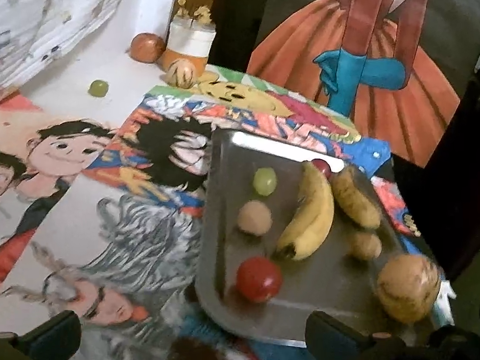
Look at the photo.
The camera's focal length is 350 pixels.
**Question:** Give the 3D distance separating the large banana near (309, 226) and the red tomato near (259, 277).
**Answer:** about 0.073 meters

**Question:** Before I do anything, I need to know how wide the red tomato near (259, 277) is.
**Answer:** about 0.030 meters

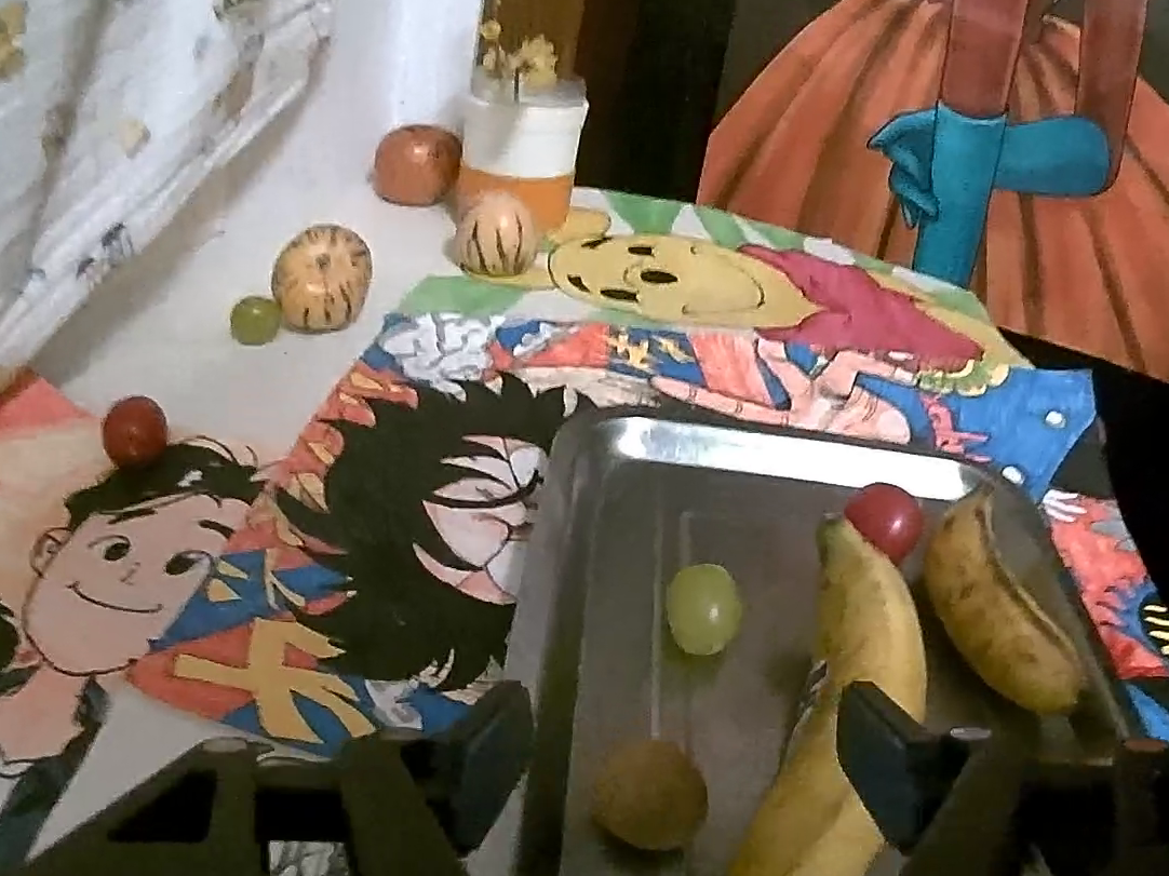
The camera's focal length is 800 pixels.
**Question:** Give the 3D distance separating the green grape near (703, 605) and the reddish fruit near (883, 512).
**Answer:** about 0.087 meters

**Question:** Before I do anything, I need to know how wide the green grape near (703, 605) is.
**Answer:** about 0.024 meters

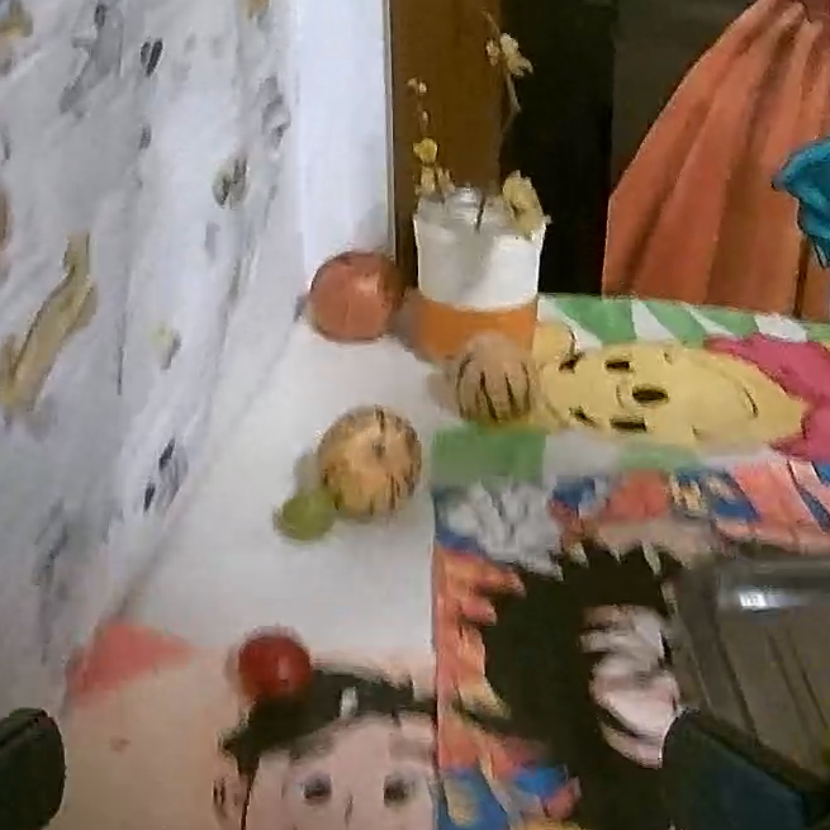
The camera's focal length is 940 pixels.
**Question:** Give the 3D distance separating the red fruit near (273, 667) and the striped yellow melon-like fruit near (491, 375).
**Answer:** about 0.246 meters

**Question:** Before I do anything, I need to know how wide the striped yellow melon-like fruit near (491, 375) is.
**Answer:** about 0.049 meters

